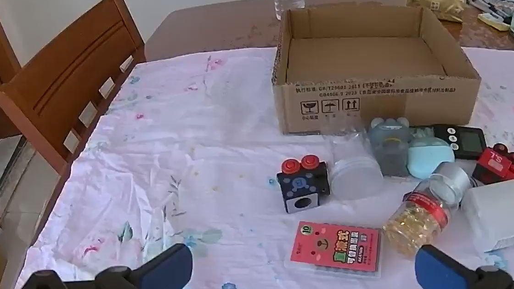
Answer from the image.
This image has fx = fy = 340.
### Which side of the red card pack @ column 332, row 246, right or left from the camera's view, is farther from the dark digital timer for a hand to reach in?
left

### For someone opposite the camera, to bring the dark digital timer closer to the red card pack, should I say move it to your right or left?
right

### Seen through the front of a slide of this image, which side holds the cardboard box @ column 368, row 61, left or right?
right

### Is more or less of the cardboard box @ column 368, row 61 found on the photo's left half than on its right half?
less

